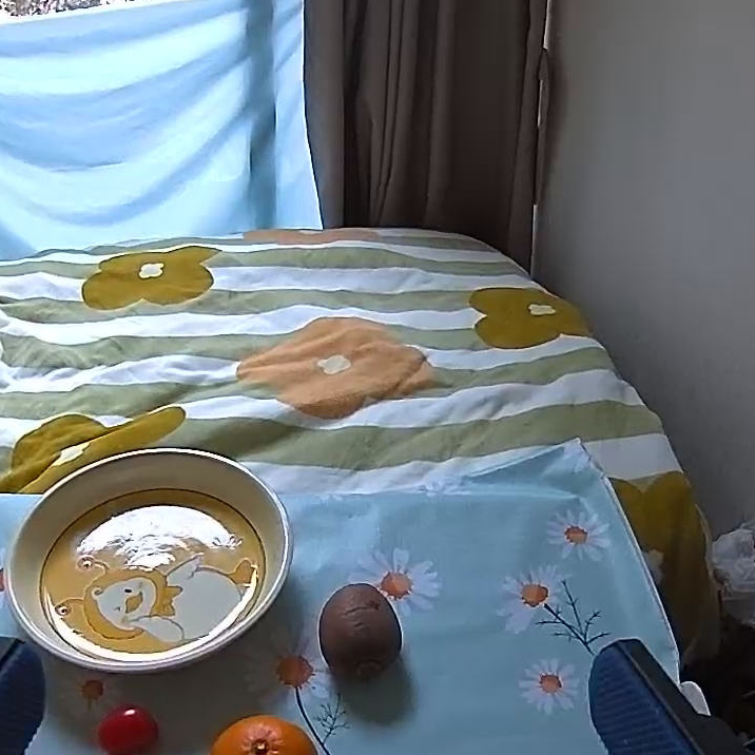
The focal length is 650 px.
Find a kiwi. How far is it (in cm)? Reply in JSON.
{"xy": [360, 632], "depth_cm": 37.4}
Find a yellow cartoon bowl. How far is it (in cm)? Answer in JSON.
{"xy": [270, 519], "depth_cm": 45.7}
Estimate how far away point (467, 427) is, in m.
0.861
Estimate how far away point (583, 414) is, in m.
0.838
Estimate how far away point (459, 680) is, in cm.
38.4
